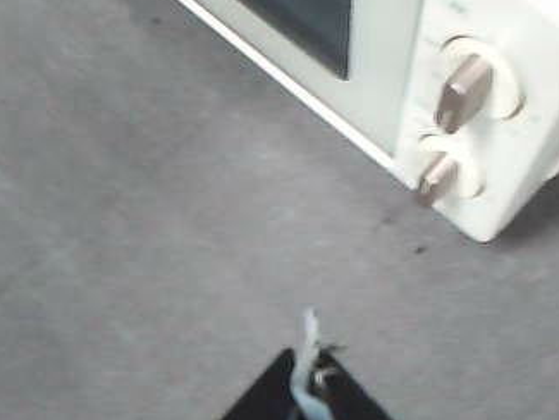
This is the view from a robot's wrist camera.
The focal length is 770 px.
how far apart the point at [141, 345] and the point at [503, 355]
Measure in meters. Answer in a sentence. In the real scene, the point at [141, 345] and the point at [503, 355] are separated by 0.188 m, point to point.
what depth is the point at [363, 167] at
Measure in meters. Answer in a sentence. The picture puts the point at [363, 167] at a depth of 0.442 m.
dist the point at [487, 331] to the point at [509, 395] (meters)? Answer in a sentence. The Euclidean distance from the point at [487, 331] to the point at [509, 395] measures 0.034 m.
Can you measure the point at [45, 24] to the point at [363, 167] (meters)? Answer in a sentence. distance from the point at [45, 24] to the point at [363, 167] is roughly 0.217 m
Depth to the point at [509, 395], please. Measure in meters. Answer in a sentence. The point at [509, 395] lies at roughly 0.389 m from the camera.
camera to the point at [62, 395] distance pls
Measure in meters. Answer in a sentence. The estimated depth of the point at [62, 395] from the camera is 0.400 m.
